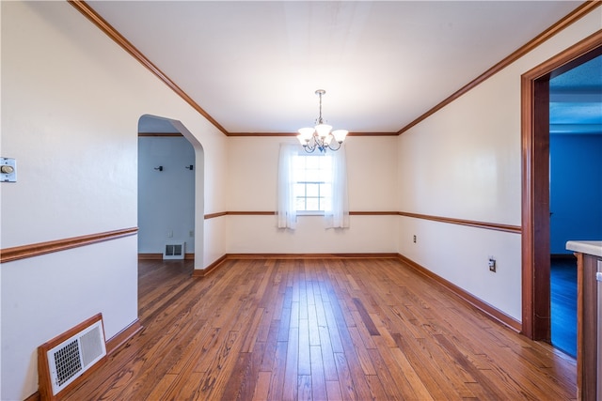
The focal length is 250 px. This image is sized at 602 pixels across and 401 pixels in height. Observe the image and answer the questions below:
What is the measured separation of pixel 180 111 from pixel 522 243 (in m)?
3.64

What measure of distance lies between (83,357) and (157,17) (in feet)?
7.49

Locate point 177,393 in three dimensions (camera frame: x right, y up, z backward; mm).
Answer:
(-717, -1124, -1441)

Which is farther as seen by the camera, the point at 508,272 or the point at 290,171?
the point at 290,171

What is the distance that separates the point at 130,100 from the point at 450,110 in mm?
3433

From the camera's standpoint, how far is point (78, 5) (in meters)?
1.55

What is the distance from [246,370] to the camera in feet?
5.37

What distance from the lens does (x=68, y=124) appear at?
5.02 ft

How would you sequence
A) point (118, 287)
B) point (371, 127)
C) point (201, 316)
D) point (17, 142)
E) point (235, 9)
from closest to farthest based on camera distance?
point (17, 142) < point (235, 9) < point (118, 287) < point (201, 316) < point (371, 127)

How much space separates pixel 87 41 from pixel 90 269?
1.53 meters

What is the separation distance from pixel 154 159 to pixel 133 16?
11.1 feet

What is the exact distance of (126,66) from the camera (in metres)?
2.01

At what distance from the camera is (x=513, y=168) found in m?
2.17

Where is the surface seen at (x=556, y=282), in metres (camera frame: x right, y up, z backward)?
(3.34, -1.07, -3.25)

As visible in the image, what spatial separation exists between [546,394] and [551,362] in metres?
0.40

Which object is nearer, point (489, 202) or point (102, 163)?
point (102, 163)

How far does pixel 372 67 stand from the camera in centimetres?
232

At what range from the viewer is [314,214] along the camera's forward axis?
4.72m

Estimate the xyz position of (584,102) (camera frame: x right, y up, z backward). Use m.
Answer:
(3.61, 1.24, -3.16)

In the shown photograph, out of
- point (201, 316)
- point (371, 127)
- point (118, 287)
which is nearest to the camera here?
point (118, 287)

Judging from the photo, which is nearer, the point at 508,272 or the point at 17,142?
the point at 17,142

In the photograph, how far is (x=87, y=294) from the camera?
1649 millimetres

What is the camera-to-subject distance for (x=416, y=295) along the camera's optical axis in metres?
2.92
